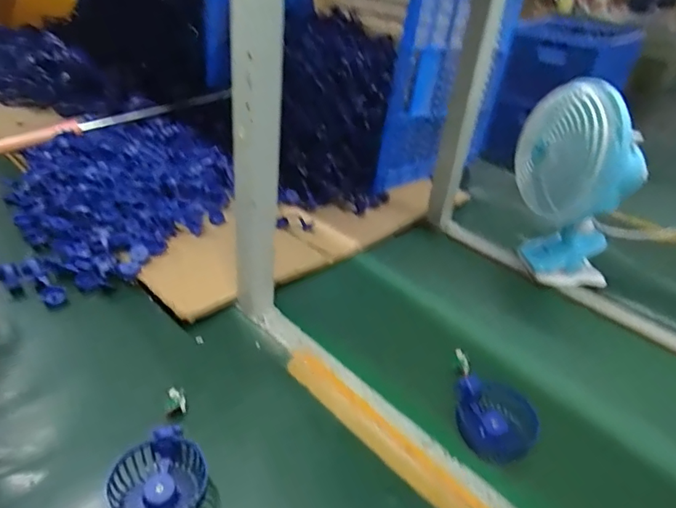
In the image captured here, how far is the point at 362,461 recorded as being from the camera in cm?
52.0

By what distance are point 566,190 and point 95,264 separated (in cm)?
68.4

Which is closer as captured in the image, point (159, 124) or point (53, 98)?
point (159, 124)

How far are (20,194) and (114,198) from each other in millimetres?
196

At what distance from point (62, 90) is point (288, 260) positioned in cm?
88.7

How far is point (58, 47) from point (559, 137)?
1.136 meters

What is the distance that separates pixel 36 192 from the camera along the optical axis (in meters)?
0.873

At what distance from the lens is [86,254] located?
0.744 meters

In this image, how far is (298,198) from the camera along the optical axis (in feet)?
3.068

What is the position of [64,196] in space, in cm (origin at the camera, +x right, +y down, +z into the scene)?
(-46.7, -9.9, 83.8)

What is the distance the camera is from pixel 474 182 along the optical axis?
1.148 m

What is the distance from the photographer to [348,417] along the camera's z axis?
556 mm

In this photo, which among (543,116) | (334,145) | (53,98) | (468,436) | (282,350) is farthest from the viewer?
(53,98)

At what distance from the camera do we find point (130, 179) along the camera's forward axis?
851 millimetres

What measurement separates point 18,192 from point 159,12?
0.741 m

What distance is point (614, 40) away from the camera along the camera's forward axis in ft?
7.535

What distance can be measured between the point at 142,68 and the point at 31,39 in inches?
10.46

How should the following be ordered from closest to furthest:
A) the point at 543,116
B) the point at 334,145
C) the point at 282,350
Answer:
the point at 282,350, the point at 543,116, the point at 334,145

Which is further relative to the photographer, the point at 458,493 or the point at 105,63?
the point at 105,63

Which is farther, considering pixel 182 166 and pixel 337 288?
pixel 182 166

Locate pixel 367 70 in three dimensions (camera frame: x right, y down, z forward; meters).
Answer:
(0.064, -0.399, 1.067)

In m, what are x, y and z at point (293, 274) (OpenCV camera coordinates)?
(-0.069, 0.031, 0.770)

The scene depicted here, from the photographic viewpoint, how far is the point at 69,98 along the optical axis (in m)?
1.261
